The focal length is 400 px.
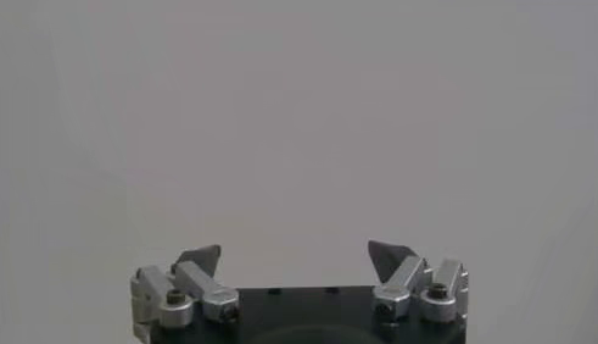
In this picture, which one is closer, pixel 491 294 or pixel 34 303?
pixel 34 303

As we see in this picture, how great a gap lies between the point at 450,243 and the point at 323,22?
30.8 centimetres

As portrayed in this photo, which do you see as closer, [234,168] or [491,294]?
[234,168]

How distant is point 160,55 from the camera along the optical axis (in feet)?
1.471

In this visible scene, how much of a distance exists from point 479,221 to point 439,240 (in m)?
0.059

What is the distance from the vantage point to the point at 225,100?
457 millimetres

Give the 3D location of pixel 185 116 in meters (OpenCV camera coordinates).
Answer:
(-0.130, -0.063, 0.454)

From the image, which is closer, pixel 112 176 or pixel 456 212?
pixel 112 176

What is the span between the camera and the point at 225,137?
459mm

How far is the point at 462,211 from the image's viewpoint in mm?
503

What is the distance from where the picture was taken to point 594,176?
52.1 cm

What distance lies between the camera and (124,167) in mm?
451

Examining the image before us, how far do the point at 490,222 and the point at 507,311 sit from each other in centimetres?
11.5

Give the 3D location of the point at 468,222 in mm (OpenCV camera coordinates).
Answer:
(210, 63, 507)

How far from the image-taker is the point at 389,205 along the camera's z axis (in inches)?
19.13

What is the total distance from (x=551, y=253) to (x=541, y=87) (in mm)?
209

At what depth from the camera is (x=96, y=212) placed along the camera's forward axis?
0.451 meters

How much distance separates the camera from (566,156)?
0.519 meters

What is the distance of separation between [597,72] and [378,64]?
11.30 inches

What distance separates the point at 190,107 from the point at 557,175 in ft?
1.524

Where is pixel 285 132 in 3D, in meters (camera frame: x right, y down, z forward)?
(-0.016, -0.046, 0.466)
